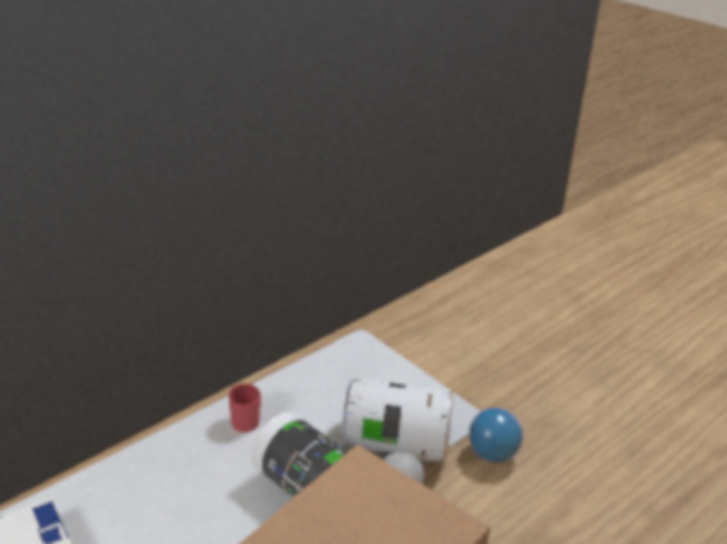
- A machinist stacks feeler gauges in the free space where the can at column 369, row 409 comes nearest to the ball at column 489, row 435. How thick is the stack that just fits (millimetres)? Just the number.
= 19
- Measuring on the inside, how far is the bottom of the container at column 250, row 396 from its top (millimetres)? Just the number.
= 35
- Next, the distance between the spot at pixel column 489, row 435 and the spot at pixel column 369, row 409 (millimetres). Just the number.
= 125
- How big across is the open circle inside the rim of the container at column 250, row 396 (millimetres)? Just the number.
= 34
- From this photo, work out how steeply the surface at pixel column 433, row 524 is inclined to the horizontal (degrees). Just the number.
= 0
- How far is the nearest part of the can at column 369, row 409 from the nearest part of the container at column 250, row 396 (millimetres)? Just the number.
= 94
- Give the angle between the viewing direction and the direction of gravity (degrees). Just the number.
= 57
